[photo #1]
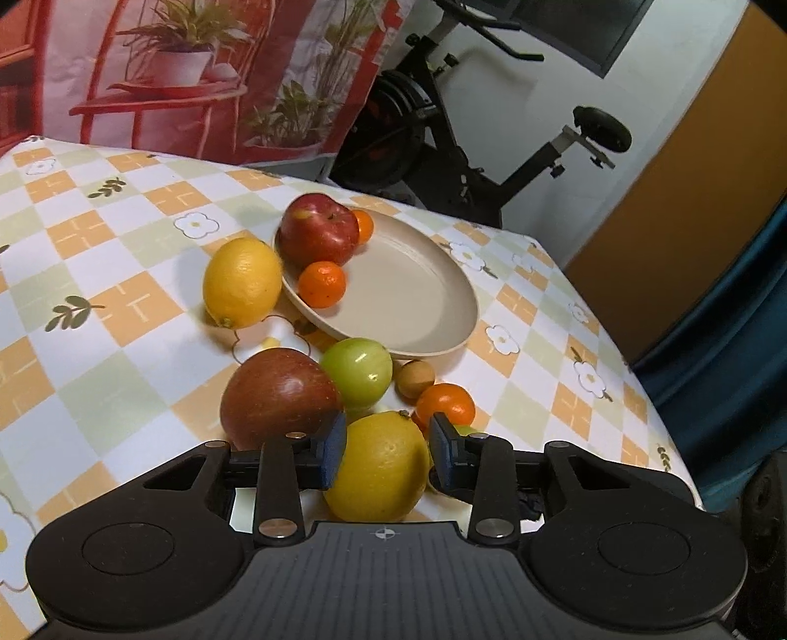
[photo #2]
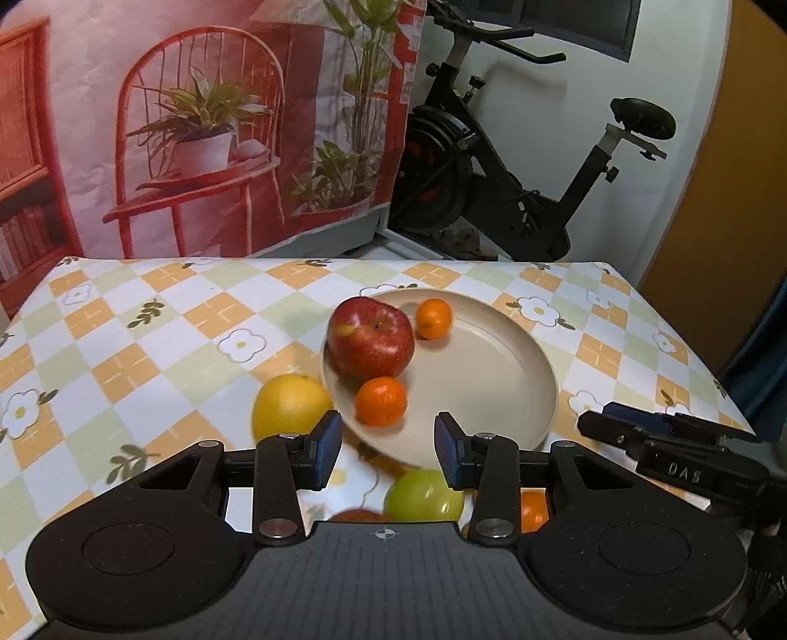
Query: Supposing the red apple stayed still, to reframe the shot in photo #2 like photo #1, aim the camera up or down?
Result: down
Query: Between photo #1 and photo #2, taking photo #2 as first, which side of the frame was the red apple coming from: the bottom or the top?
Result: the bottom
